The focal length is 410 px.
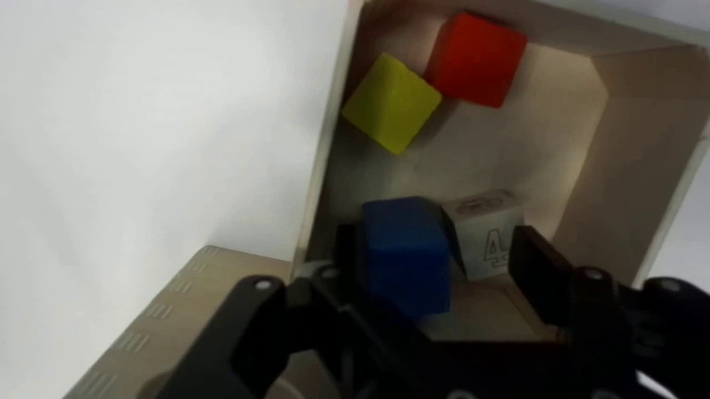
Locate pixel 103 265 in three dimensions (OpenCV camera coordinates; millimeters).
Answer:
(-133, 34, 213)

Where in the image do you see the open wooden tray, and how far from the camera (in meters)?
(660, 139), 0.157 meters

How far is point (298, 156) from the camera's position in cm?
20.0

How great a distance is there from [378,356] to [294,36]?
0.15 m

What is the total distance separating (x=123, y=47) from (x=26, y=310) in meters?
0.15

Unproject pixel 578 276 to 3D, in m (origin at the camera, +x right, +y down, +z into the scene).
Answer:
(0.066, 0.022, 0.121)

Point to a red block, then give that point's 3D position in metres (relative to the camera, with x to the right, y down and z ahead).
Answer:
(485, 61), at (0.050, -0.055, 0.159)

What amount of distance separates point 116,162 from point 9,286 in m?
0.09

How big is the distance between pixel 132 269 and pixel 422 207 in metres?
0.15

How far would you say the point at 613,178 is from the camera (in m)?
0.18

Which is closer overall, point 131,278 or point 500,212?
point 500,212

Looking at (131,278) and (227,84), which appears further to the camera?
(131,278)

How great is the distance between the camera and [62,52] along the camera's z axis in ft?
0.60

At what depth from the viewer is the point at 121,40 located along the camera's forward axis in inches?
7.21

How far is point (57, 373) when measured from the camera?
0.23 meters

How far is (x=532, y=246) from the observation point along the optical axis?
0.14m

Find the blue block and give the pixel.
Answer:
[407, 260]

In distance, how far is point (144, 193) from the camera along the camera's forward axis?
0.20 metres

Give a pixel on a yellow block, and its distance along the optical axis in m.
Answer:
(393, 104), 0.162 m

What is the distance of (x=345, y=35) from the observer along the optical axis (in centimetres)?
12.5

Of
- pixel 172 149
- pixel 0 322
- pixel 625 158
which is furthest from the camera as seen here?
pixel 0 322
